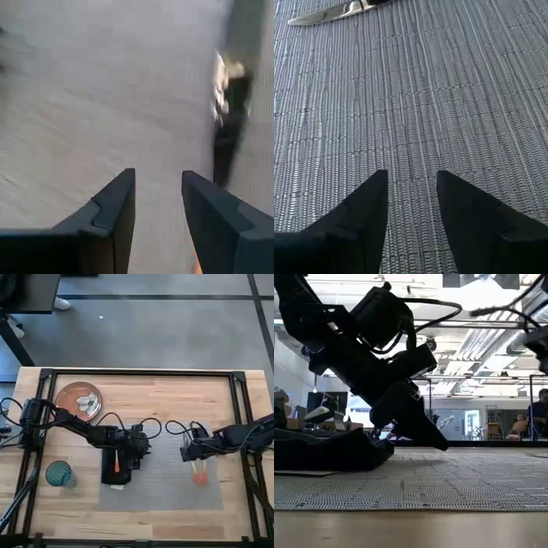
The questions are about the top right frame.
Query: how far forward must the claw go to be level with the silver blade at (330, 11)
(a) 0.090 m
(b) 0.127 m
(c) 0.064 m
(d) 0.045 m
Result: (b)
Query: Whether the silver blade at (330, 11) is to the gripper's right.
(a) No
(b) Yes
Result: (a)
